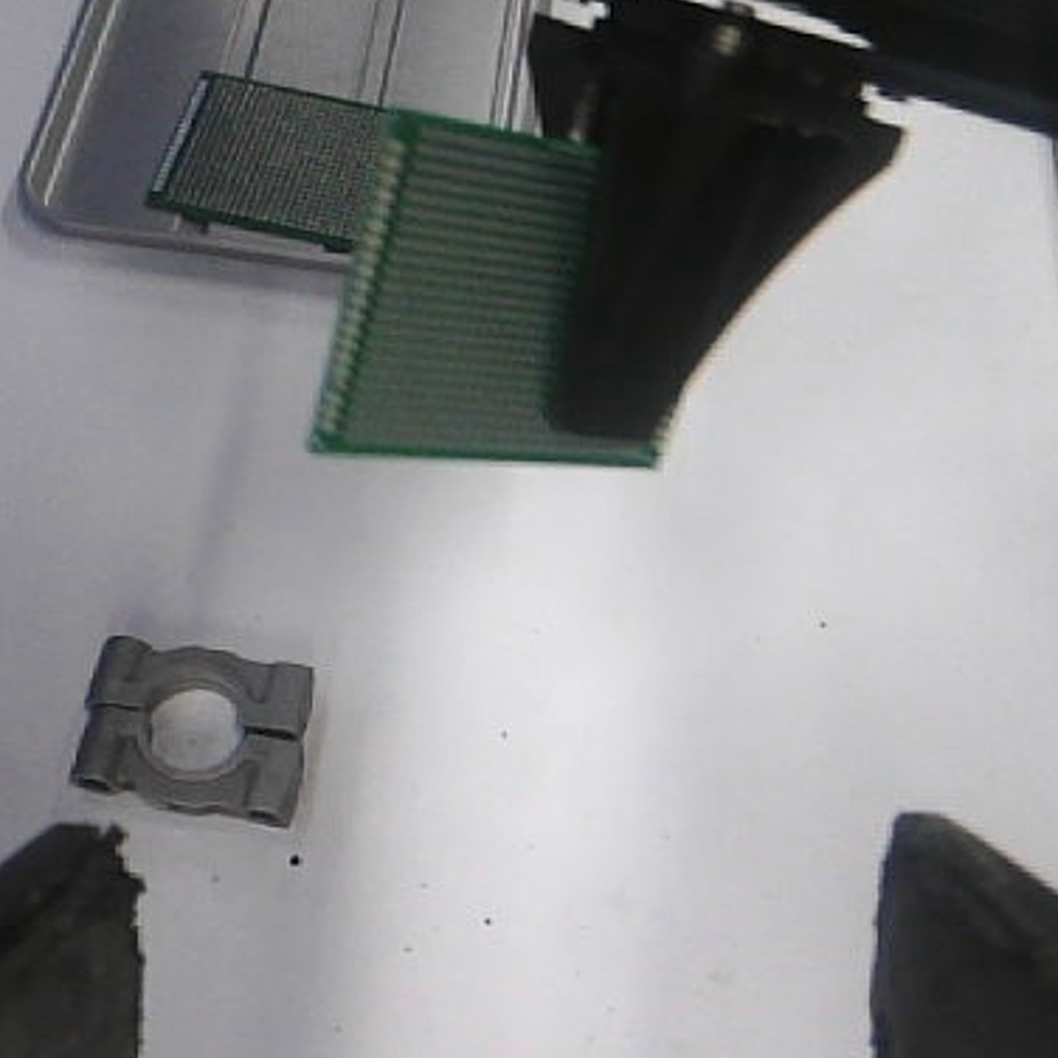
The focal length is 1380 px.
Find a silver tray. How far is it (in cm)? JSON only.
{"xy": [398, 43], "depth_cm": 46.9}
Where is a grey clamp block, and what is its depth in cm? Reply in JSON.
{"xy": [136, 676], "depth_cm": 34.0}
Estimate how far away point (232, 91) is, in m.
0.452
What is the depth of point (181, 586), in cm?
36.7
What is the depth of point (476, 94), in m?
0.460
